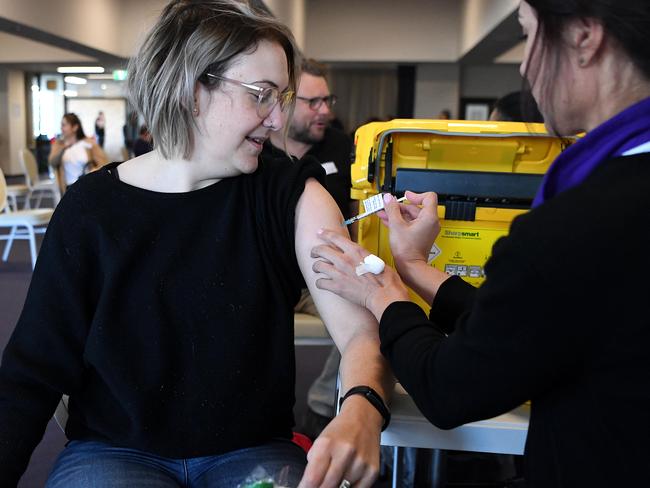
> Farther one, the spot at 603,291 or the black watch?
The black watch.
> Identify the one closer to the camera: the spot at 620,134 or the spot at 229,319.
The spot at 620,134.
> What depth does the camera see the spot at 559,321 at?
~107.7 centimetres.
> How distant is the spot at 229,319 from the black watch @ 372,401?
~26.5 centimetres.
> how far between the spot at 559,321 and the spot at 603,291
~5.8 centimetres.
